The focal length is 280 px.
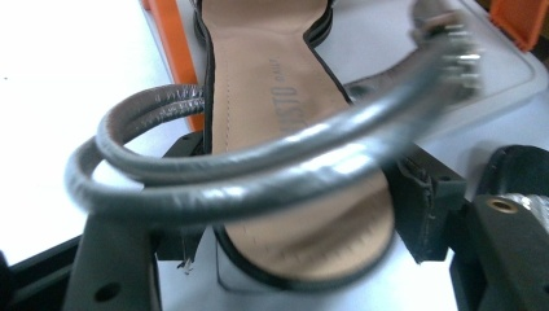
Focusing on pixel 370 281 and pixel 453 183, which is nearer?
pixel 453 183

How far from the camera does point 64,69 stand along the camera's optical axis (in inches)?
6.04

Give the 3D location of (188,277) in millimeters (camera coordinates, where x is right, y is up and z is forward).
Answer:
(-36, -51, 116)

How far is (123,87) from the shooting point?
0.153 m

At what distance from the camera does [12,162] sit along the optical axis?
0.127 m

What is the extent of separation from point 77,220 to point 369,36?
19.9 centimetres

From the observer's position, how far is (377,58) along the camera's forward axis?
0.182 m

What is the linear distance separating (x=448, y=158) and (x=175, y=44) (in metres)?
0.156

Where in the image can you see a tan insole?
[279,97]

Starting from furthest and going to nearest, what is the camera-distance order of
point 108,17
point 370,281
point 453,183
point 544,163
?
point 108,17 → point 544,163 → point 370,281 → point 453,183

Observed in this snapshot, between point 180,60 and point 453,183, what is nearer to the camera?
point 453,183

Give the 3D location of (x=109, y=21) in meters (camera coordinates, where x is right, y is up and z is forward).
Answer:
(-0.103, 0.084, 0.174)

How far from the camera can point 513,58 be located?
0.647ft

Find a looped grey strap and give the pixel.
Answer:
(259, 169)

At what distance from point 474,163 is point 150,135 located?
0.181 metres

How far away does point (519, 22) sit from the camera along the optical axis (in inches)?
7.79

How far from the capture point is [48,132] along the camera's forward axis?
5.36 inches

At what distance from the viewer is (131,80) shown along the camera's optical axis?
15.6 centimetres

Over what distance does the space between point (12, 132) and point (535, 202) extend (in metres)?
0.242
